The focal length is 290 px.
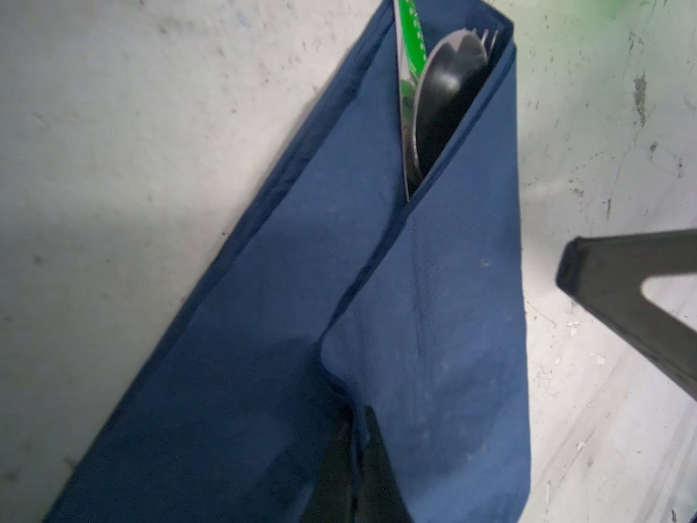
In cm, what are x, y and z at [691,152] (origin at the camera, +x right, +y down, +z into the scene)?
(25.1, -7.4, 20.4)

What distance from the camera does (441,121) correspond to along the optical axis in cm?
9.7

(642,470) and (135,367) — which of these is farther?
(642,470)

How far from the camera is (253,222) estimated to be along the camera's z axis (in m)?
0.08

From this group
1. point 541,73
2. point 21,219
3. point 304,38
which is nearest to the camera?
point 21,219

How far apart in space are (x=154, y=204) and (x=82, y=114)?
0.074ft

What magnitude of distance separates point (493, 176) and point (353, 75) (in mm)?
62

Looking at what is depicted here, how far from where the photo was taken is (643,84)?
17.1 centimetres

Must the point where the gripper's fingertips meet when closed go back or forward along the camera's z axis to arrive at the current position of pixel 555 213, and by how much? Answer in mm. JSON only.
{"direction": "forward", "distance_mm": 48}

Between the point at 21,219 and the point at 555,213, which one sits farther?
the point at 555,213

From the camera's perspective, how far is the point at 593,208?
0.16 metres

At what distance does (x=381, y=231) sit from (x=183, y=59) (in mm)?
68

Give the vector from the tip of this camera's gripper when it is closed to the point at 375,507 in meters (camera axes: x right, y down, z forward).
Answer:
(0.003, -0.004, -0.035)

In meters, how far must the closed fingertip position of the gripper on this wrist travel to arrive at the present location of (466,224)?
0.08

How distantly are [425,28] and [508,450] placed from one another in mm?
164

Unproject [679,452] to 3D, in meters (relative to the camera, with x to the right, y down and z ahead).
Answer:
(0.262, 0.141, 0.225)

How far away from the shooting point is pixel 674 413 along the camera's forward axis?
217 millimetres

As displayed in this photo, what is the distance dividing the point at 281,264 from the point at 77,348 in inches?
1.97

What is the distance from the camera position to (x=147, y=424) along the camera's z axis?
0.07 metres

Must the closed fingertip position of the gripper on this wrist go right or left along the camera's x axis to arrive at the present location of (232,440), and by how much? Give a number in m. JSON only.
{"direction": "left", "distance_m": 0.035}

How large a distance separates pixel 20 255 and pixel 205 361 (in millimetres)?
45

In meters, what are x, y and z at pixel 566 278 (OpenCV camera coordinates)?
(0.067, 0.005, 0.088)

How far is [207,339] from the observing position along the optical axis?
0.260 feet

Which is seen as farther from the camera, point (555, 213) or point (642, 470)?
point (642, 470)

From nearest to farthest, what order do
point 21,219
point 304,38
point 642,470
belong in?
point 21,219 → point 304,38 → point 642,470

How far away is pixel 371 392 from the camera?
0.10 metres

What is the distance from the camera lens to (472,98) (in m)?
0.10
